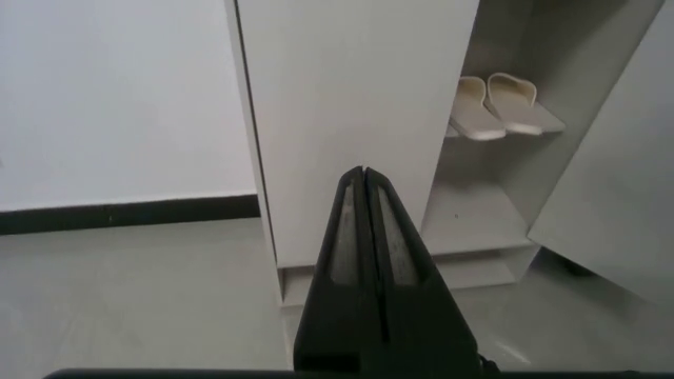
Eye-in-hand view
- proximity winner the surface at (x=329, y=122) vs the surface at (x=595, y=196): the surface at (x=329, y=122)
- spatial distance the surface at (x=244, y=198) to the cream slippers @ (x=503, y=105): 22.7 inches
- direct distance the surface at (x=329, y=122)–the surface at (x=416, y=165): 5.8 inches
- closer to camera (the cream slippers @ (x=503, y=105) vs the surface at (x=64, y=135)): the cream slippers @ (x=503, y=105)
